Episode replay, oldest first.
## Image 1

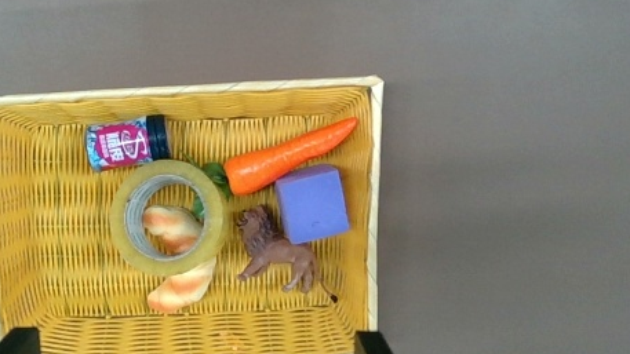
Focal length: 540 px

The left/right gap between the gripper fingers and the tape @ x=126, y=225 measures 9.4 cm left.
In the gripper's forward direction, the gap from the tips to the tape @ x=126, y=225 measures 35.1 cm.
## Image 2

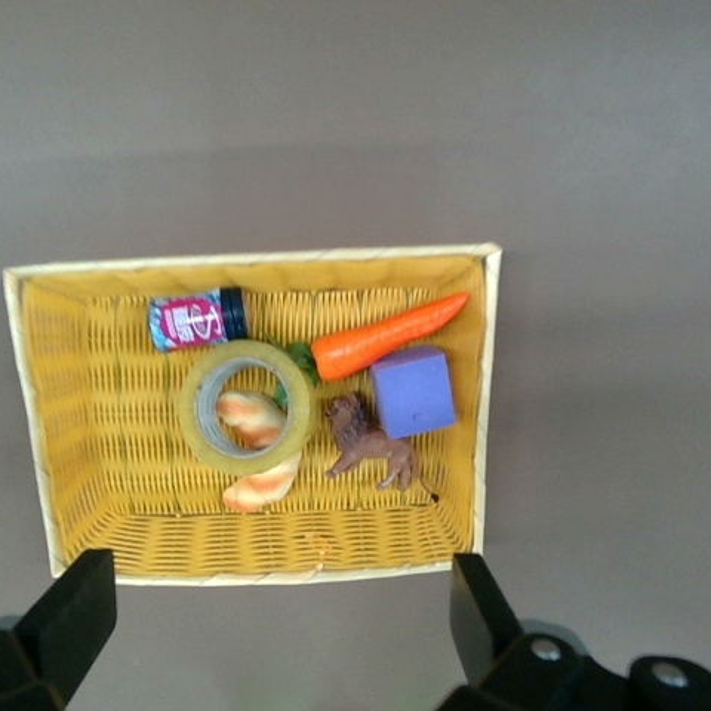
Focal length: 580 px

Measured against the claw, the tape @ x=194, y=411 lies left.
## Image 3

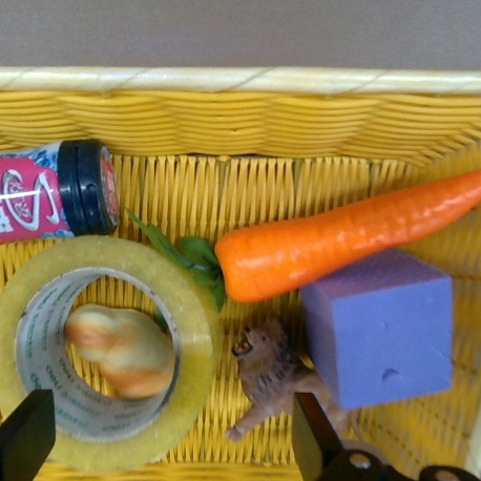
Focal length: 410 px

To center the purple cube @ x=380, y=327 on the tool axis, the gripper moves 9.7 cm right and 2.0 cm up.
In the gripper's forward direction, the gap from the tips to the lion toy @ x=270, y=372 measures 7.1 cm.
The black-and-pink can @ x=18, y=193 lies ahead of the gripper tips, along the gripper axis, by 2.9 cm.
